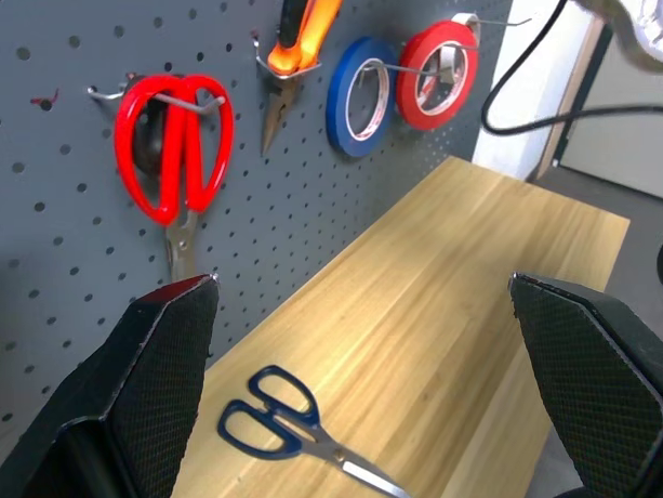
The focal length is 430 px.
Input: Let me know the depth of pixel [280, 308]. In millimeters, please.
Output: 460 mm
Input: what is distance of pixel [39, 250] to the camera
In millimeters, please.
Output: 248 mm
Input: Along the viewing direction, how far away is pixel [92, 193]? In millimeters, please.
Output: 256 mm
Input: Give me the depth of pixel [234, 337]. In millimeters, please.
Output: 432 mm
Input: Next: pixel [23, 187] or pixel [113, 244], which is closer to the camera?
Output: pixel [23, 187]
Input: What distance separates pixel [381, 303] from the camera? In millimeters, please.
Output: 469 mm
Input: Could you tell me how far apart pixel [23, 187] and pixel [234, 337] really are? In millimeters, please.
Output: 250 mm
